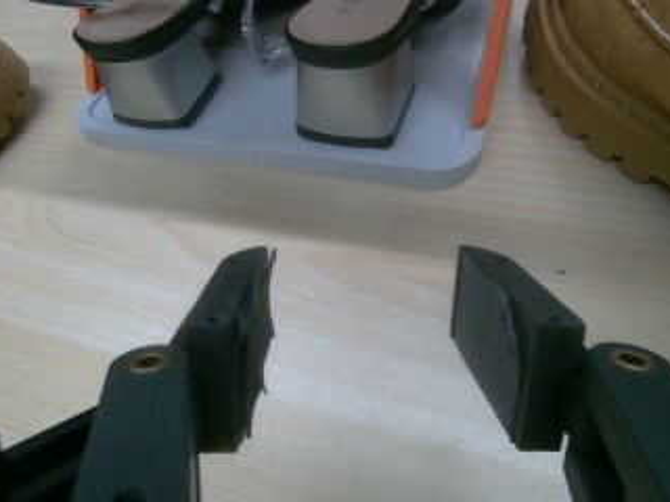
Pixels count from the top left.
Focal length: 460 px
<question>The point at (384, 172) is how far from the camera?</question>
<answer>roughly 21.2 centimetres</answer>
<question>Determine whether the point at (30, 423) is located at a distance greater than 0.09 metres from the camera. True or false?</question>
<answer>true</answer>
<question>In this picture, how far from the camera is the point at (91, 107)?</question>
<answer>roughly 27.0 centimetres</answer>
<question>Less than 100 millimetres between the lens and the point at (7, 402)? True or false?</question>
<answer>false</answer>
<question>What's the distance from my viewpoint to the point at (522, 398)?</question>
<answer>roughly 7.4 centimetres</answer>
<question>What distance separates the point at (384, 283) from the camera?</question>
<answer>roughly 18.6 centimetres</answer>
